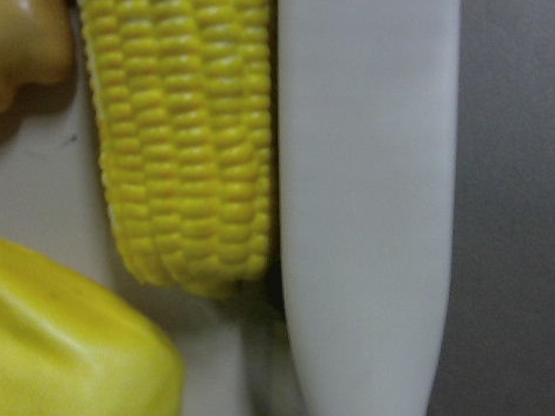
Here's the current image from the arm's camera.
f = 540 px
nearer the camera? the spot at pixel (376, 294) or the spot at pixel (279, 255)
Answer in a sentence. The spot at pixel (376, 294) is in front.
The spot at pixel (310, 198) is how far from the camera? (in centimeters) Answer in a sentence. I'd say 11.5 centimetres.
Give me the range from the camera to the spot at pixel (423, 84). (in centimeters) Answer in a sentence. I'd say 11.3 centimetres.
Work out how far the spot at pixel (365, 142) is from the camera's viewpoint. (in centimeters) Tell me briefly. 11.3 centimetres.
